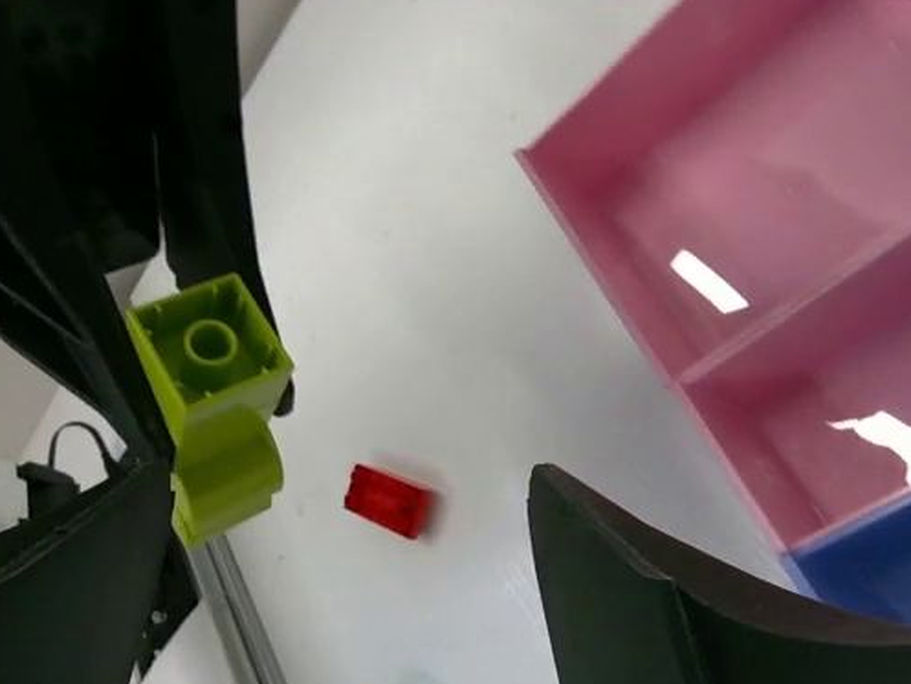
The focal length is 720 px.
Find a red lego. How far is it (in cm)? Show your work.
Pixel: (382, 497)
Opposite edges: (379, 523), (398, 477)
Span in the image = sqrt((398 - 379)^2 + (523 - 477)^2) = 50 px
Real span ≈ 3.1 cm
Depth = focal length * real span / span in the image = 720 * 3.1 / 50 = 44.6 cm
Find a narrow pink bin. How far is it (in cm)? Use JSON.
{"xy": [745, 182], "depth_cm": 34.8}
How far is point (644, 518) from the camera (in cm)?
35.4
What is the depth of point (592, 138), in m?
0.364
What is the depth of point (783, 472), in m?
0.307
